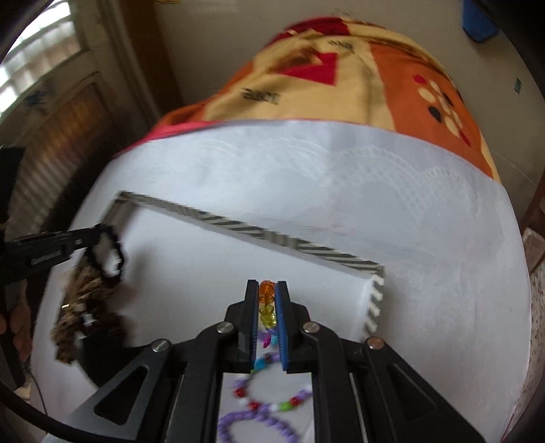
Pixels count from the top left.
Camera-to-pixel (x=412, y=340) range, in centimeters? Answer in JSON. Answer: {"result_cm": 14.9}
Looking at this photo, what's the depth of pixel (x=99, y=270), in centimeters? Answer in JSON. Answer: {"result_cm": 17.7}
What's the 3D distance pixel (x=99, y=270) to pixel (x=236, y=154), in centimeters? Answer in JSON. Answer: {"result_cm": 21.1}
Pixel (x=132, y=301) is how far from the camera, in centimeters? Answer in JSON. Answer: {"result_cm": 19.9}
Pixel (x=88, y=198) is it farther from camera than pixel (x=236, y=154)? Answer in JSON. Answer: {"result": true}
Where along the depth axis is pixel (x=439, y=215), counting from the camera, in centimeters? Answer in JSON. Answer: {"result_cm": 17.9}
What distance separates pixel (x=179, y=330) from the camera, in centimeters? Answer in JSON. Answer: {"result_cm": 18.0}
